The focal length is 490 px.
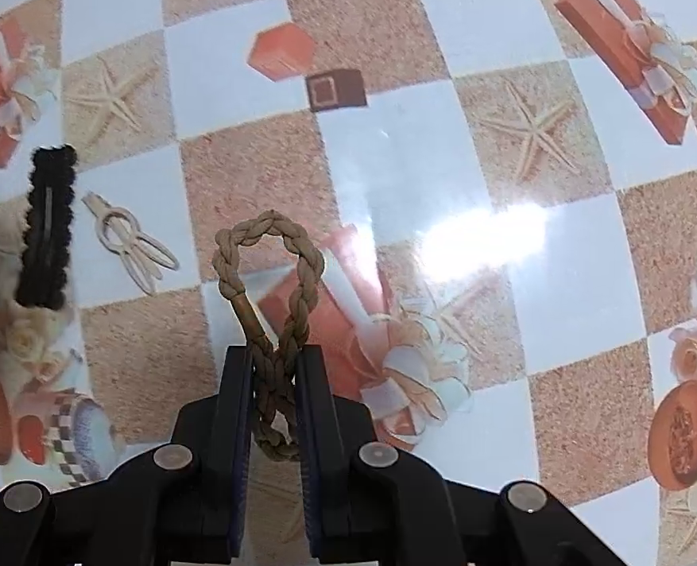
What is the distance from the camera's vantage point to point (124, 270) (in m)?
0.20

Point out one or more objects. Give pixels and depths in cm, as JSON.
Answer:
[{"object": "cream clip", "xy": [128, 238], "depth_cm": 20.5}]

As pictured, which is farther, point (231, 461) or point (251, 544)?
point (251, 544)

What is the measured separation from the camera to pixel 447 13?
0.20 m

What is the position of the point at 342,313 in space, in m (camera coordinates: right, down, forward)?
(-0.002, 0.012, 0.200)

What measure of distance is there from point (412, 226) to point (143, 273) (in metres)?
0.12

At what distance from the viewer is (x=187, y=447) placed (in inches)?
3.01

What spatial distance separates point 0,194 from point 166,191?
0.10 meters

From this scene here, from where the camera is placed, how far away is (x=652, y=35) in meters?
0.20

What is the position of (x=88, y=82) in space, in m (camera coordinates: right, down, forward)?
(-0.132, -0.103, 0.211)

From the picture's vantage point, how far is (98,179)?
0.21 metres

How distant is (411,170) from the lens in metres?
0.20

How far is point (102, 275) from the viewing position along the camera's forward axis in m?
0.20

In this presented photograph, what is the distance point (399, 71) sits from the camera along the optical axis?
0.672 feet

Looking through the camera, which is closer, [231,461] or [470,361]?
[231,461]

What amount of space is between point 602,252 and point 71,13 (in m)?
0.30

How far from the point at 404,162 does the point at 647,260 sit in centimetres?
12.2

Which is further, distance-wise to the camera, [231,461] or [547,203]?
[547,203]
